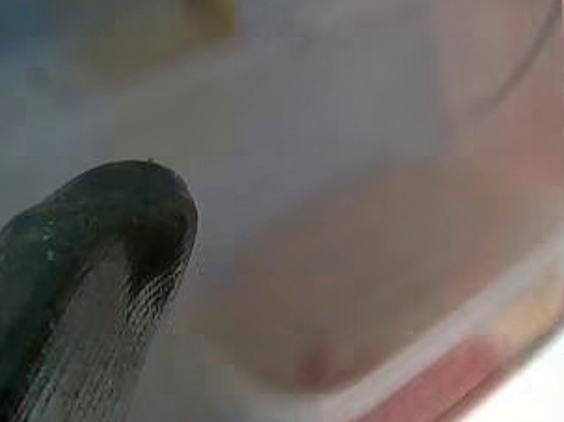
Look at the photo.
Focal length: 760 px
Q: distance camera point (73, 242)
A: I'd estimate 75mm.
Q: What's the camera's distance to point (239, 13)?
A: 271mm or so.
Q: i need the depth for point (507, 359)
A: It's 339mm away.
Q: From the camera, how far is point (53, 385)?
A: It's roughly 68mm from the lens.
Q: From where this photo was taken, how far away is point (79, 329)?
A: Roughly 72mm.
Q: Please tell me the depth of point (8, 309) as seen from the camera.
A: About 67mm from the camera.
